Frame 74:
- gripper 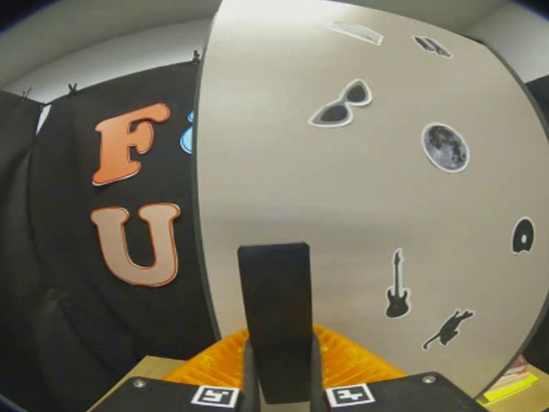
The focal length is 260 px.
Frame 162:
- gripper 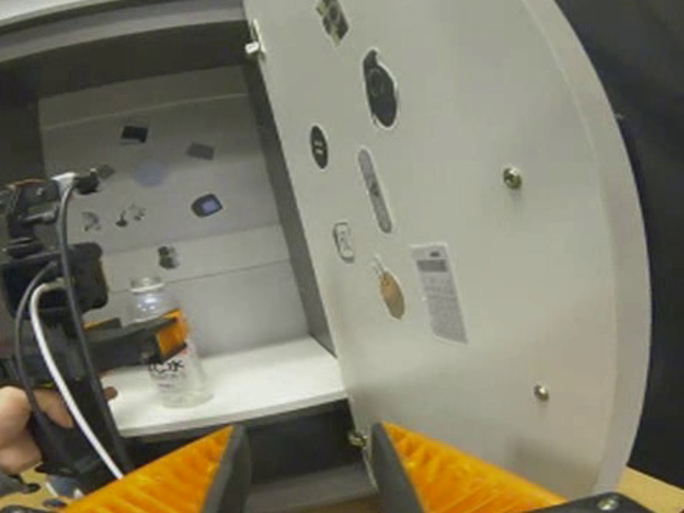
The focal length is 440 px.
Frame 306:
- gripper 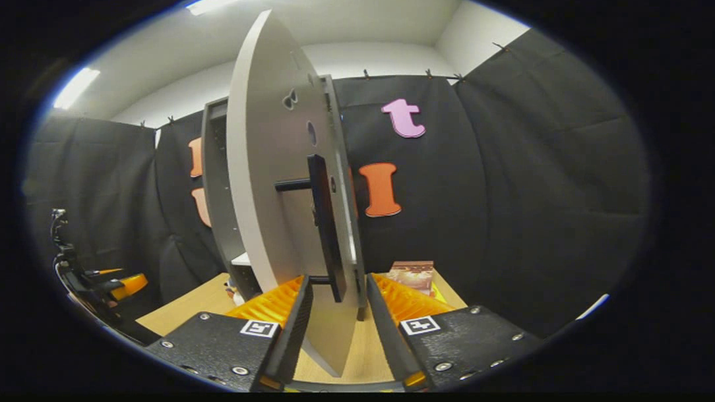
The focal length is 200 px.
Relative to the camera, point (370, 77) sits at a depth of 94.9 cm.
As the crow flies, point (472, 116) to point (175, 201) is 191.7 cm.
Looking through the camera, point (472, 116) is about 91.4 cm away.
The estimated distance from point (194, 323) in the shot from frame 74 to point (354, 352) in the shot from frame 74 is 76.3 cm.
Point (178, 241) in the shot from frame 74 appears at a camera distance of 69.9 cm.
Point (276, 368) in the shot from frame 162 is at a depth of 65.5 cm.
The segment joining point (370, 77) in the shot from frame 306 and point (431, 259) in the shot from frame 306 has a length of 124.0 cm.
